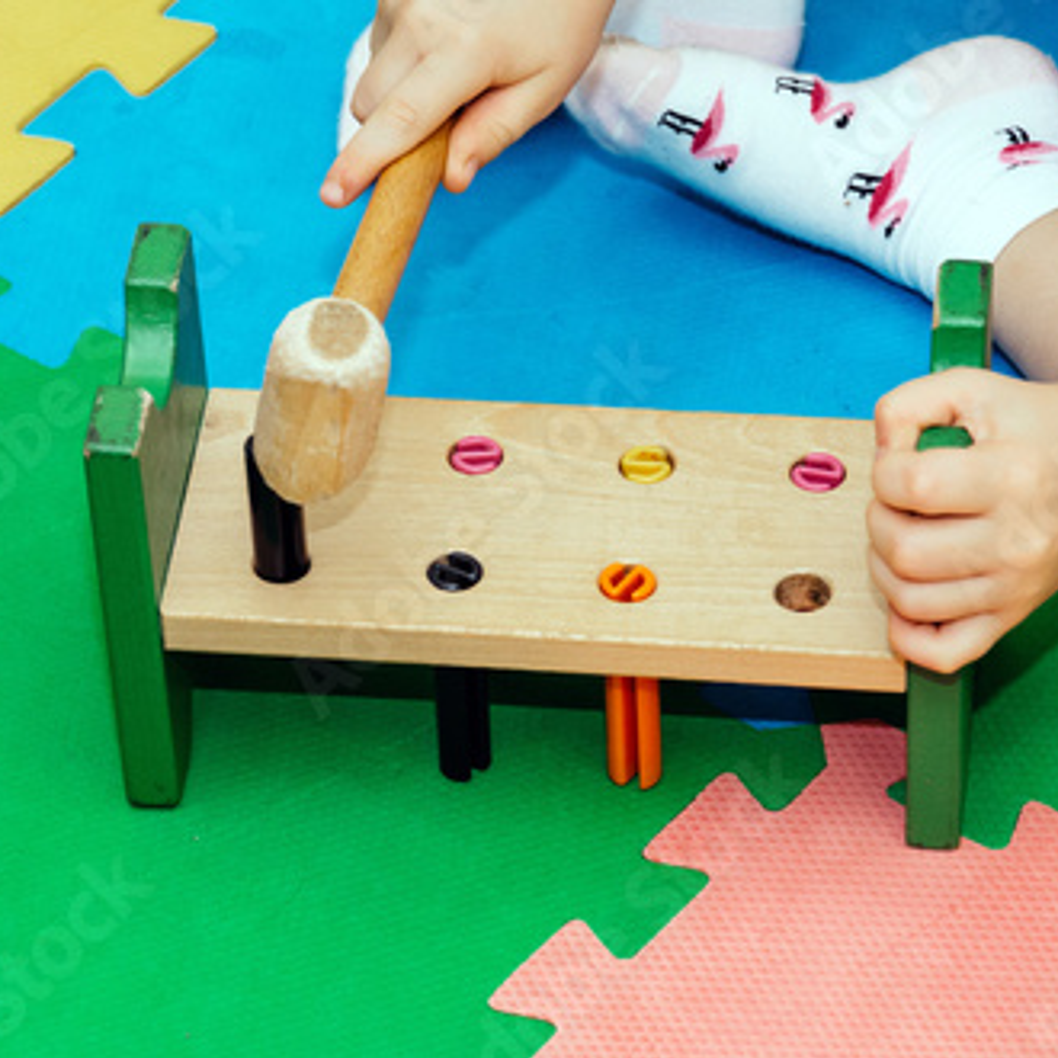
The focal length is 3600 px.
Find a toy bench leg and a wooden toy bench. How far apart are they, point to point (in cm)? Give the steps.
Toy bench leg: at (149, 508), depth ≈ 88.0 cm
Wooden toy bench: at (524, 546), depth ≈ 91.3 cm
Gap in the image plane ≈ 9.2 cm
Depth gap = 91.3 − 88.0 = 3.3 cm
Total distance = √(gap in the image plane² + depth gap²) = √(9.2² + 3.3²) = 9.8 cm
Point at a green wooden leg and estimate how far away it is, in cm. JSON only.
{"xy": [921, 684], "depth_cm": 88.1}
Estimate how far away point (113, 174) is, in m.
1.126
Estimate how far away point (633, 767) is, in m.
0.938
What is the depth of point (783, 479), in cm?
92.7
